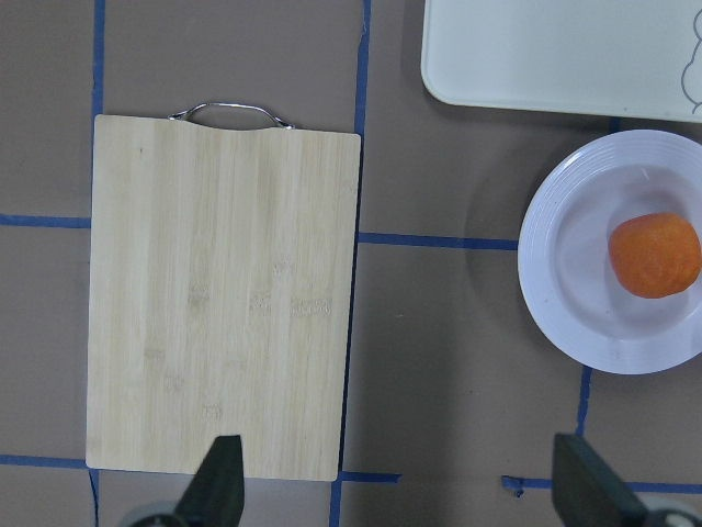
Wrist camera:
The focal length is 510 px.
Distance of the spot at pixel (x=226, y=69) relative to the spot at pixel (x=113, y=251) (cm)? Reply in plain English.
Looks like 19.5 cm.
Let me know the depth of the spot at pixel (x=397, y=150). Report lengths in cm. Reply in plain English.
47.4 cm.
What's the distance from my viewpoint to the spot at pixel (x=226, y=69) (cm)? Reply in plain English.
About 46.3 cm from the camera.
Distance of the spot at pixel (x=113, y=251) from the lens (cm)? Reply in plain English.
Estimated at 46.2 cm.
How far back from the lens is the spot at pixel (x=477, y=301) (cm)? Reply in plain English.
Roughly 49.1 cm.
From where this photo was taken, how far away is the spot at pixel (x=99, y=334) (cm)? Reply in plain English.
The spot at pixel (x=99, y=334) sits about 47.0 cm away.
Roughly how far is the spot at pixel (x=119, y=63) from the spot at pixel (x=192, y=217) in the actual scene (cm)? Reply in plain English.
Estimated: 15.6 cm.
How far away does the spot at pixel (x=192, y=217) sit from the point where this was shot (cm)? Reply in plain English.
The spot at pixel (x=192, y=217) sits about 46.0 cm away.
